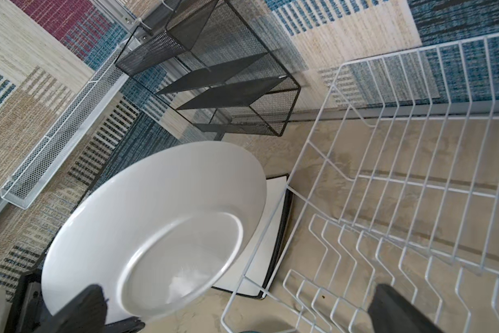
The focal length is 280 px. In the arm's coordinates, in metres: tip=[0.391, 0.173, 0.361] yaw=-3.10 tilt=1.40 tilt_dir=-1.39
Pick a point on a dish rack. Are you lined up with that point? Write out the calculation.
Dish rack: pixel (464, 194)
Going straight down, the gripper lands: below the picture
Gap right in the picture ≈ 0.122 m
Gap up in the picture ≈ 0.202 m
Picture right, in the arm's axes = (cos(yaw), sin(yaw)) = (cos(-3.10), sin(-3.10)) = (-0.999, -0.042)
Picture up, in the arm's axes = (-sin(yaw), cos(yaw)) = (0.042, -0.999)
Move = gap right × picture right + gap up × picture up = 0.122 × (-0.999, -0.042) + 0.202 × (0.042, -0.999) = (-0.113, -0.207) m
New position = tip + move = (0.391, 0.173) + (-0.113, -0.207) = (0.278, -0.034) m
Distance to move = √((-0.113)² + (-0.207)²) = 0.236 m
Lined up (within 0.02 m)? 0.236 ≥ 0.02, so no
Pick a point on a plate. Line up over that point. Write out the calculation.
Plate: pixel (163, 227)
Going straight down, the gripper lands: below the picture
Gap right in the picture ≈ -0.080 m
Gap up in the picture ≈ 0.074 m
Picture right, in the arm's axes = (cos(yaw), sin(yaw)) = (cos(-3.10), sin(-3.10)) = (-0.999, -0.042)
Picture up, in the arm's axes = (-sin(yaw), cos(yaw)) = (0.042, -0.999)
Move = gap right × picture right + gap up × picture up = -0.080 × (-0.999, -0.042) + 0.074 × (0.042, -0.999) = (0.083, -0.071) m
New position = tip + move = (0.391, 0.173) + (0.083, -0.071) = (0.474, 0.102) m
Distance to move = √(0.083² + (-0.071)²) = 0.109 m
Already lined up (within 0.02 m)? 0.109 ≥ 0.02, so no
